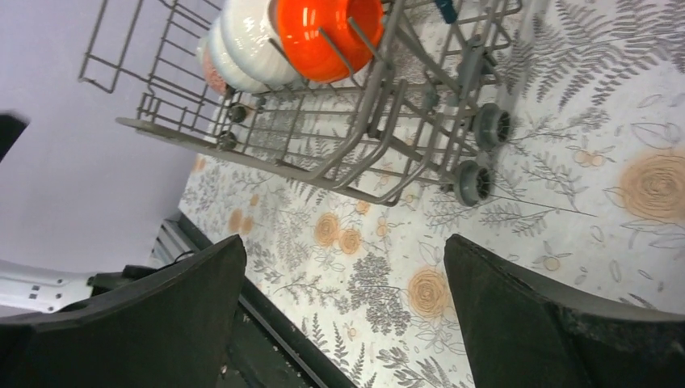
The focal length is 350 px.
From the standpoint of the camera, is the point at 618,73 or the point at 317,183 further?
the point at 618,73

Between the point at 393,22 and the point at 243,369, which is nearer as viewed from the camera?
the point at 393,22

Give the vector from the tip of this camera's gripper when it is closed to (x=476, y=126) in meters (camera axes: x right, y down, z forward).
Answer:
(0.100, -0.072, 0.114)

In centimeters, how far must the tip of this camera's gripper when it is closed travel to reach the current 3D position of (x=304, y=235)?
27.9

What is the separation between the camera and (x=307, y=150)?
465mm

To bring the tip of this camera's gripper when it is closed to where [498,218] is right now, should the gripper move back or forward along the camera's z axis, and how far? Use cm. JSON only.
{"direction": "forward", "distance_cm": 11.9}

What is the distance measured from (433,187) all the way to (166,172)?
64.5cm

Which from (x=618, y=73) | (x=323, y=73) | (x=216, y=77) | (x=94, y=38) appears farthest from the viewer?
(x=94, y=38)

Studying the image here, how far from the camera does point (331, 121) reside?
446 millimetres

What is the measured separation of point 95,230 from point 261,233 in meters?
0.446

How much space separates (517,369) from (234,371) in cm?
44.3

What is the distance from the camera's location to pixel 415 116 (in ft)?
1.141

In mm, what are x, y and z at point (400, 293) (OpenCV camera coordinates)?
(49, 85, 312)

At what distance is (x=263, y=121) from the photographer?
0.569 metres

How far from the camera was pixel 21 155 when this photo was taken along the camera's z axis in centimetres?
60.3

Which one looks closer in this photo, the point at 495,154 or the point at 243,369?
the point at 495,154

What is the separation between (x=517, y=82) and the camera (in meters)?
0.286

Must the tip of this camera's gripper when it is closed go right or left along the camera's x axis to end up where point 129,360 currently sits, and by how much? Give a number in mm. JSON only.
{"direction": "left", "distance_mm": 43}

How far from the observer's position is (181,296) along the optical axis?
0.092 m

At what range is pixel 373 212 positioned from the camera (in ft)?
1.174

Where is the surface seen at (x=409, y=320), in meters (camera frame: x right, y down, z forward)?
(0.054, 0.105, 0.299)

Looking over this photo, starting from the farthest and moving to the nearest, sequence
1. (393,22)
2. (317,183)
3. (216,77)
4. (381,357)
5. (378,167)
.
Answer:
(216,77), (378,167), (381,357), (317,183), (393,22)

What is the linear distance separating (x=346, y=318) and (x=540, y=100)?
25.8 centimetres

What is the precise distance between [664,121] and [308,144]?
35.4cm

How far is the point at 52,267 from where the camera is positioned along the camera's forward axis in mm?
677

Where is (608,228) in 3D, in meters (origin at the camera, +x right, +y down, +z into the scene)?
(0.166, 0.019, 0.219)

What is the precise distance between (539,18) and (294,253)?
1.124 ft
